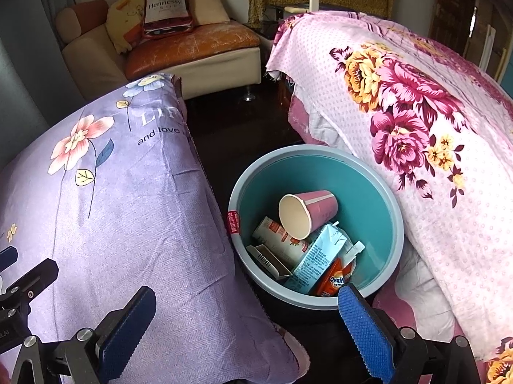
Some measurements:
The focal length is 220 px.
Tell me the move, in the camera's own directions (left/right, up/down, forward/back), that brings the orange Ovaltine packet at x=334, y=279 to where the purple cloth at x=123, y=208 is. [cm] 27.7 centimeters left; 10.4 centimeters up; 9.8 centimeters back
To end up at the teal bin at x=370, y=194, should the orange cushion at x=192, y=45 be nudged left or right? Right
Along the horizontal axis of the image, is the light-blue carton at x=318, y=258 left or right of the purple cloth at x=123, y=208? Right
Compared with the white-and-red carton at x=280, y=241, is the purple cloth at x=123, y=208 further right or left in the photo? Left
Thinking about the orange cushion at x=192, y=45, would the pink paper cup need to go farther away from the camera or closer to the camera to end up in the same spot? Farther
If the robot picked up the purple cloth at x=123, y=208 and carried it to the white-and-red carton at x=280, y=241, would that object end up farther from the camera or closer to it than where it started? Farther
